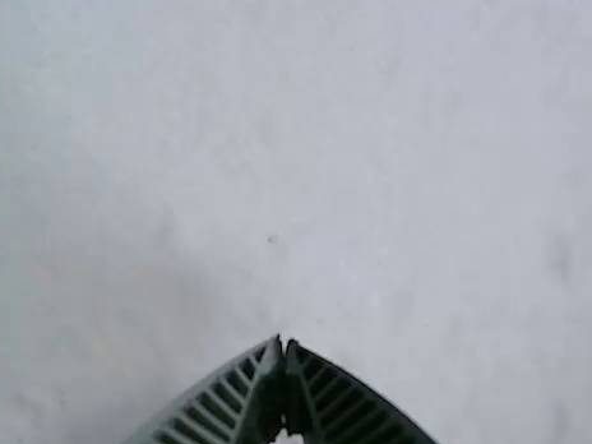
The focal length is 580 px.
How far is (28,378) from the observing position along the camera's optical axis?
13.5 cm

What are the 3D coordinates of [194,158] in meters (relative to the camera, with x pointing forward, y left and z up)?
(0.146, 0.025, 0.016)

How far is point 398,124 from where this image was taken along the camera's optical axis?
0.154m

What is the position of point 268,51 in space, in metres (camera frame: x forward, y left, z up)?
(0.152, 0.007, 0.044)

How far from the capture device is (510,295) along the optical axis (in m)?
0.151

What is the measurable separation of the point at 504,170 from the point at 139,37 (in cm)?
10.1

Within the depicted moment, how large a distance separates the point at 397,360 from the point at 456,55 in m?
0.083

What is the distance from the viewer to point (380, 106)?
0.154m

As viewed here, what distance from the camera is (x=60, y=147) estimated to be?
0.469ft

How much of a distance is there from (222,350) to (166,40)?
0.259ft

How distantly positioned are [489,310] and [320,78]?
0.244 ft

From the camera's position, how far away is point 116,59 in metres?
0.148

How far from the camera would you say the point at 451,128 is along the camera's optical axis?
0.511ft

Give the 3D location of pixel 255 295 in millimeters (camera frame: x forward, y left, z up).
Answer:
(143, 10, -18)

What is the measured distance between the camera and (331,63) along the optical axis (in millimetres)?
154

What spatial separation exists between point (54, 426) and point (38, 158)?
6.3cm

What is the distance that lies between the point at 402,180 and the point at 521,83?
4.4 centimetres

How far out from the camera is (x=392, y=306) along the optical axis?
14.6 cm
